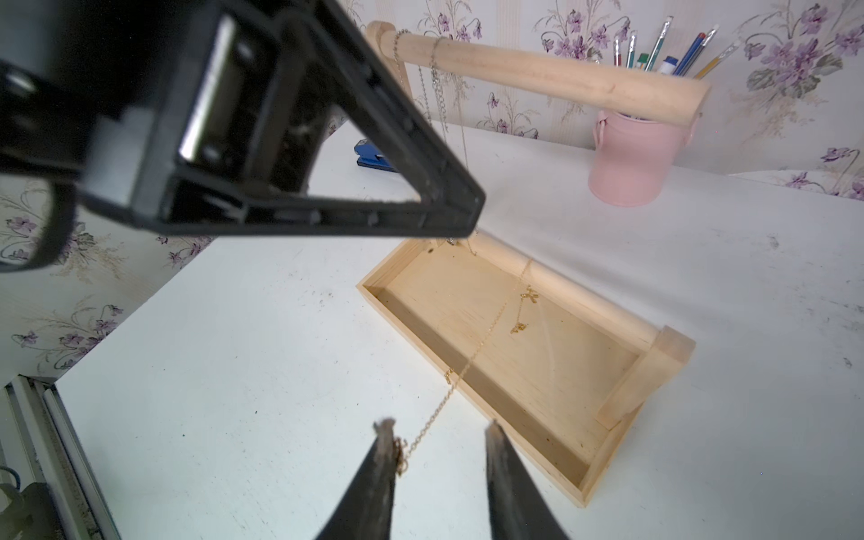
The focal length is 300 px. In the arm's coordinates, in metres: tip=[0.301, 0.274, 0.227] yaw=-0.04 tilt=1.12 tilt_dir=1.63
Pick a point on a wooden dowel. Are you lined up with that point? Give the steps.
Wooden dowel: at (664, 98)
Where the gripper would land if it went straight down: (485, 490)
Error right in the picture ≈ 0.107 m
Error up in the picture ≈ 0.122 m
Picture right, in the arm's axes = (cos(yaw), sin(yaw)) = (cos(-0.04), sin(-0.04)) = (0.999, -0.040)
Picture up, in the arm's axes = (-sin(yaw), cos(yaw)) = (0.040, 0.999)
Move = error right * picture right + error up * picture up = 0.107 * (0.999, -0.040) + 0.122 * (0.040, 0.999) = (0.112, 0.118) m
New position = tip + move = (0.301, 0.274) + (0.112, 0.118) = (0.413, 0.392) m
Distance to move = sqrt(0.112^2 + 0.118^2) = 0.163 m
Lined up (within 0.02 m)? 0.163 >= 0.02, so no
